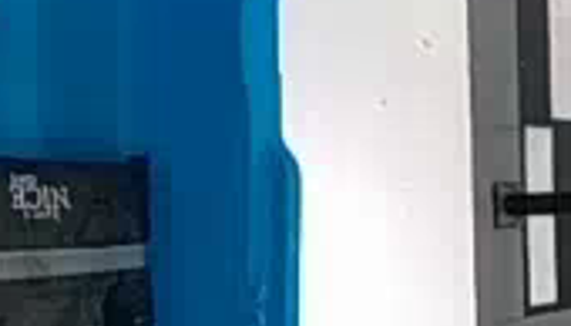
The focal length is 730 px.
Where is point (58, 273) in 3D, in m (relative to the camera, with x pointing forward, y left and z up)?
(0.214, 0.068, -0.033)

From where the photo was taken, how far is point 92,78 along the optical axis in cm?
27.2

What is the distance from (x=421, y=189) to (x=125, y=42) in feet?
0.578

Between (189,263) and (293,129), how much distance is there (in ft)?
0.331

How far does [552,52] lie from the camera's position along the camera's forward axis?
178.3 centimetres

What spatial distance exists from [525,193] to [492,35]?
0.358 m

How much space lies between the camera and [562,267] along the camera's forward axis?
176.8 cm

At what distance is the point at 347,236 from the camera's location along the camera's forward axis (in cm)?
34.9

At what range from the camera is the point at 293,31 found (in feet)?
1.106

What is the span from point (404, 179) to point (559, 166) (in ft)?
5.000

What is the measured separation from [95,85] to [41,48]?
23 mm

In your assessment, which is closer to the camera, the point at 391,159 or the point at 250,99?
the point at 250,99

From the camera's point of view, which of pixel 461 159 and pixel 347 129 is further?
pixel 461 159

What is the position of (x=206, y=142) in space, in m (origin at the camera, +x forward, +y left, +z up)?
(0.252, 0.027, 0.007)

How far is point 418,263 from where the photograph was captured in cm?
37.7

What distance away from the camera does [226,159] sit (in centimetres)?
24.5

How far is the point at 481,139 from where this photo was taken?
63.69 inches

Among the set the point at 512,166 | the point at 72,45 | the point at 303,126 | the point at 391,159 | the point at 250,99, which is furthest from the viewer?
the point at 512,166

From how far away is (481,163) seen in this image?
1.613m

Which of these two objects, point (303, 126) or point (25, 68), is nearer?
point (25, 68)

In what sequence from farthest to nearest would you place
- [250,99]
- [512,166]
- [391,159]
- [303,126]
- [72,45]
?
[512,166] > [391,159] > [303,126] > [72,45] > [250,99]

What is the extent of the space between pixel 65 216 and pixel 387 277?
0.191m

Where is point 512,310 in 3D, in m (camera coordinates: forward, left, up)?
(1.650, -0.509, -0.335)
